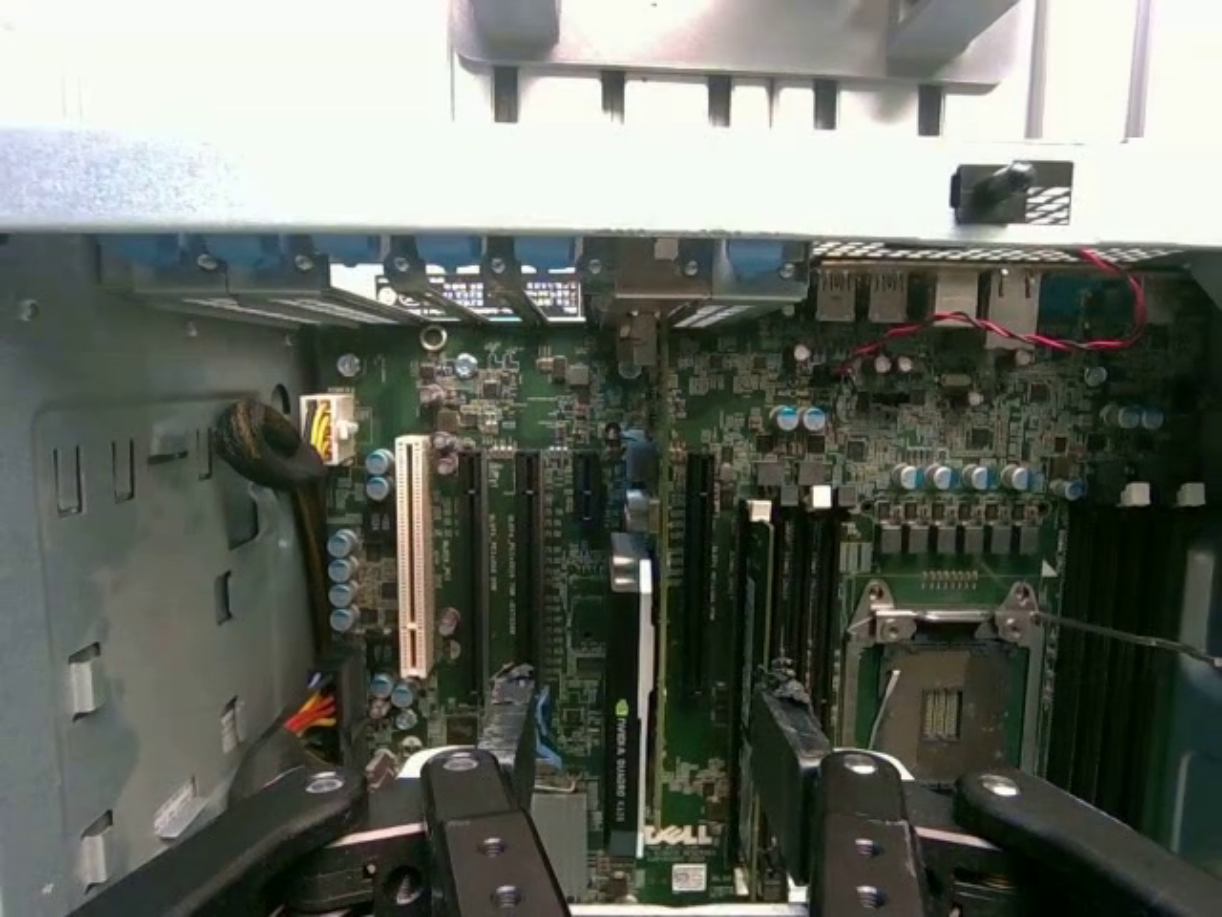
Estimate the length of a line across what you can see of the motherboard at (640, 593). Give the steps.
Actual span: about 27.2 cm
Opposite edges: (333, 612), (1063, 569)
Span in the image = sqrt((1063 - 333)^2 + (612 - 569)^2) = 731 px
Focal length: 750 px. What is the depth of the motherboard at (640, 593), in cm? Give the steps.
Distance from the camera = focal length * actual span / span in the image = 750 * 27.2 / 731 = 27.9 cm
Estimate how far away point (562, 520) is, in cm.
27.6
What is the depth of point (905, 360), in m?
0.259
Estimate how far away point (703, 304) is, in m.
0.175
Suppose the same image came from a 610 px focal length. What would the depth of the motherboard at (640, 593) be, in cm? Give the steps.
Distance from the camera = focal length * actual span / span in the image = 610 * 27.2 / 731 = 22.7 cm
